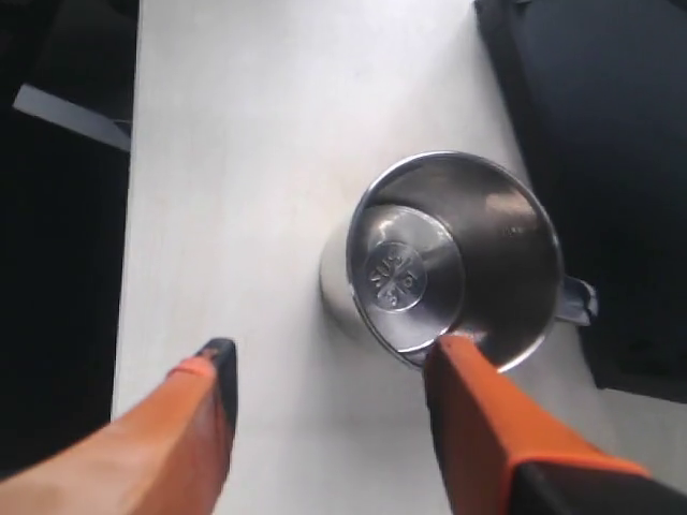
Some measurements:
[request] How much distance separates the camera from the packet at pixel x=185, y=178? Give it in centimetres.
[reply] not visible
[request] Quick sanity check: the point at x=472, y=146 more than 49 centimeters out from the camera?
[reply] no
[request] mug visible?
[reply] yes
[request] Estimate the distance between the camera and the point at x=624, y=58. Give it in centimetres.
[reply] 30.0 centimeters
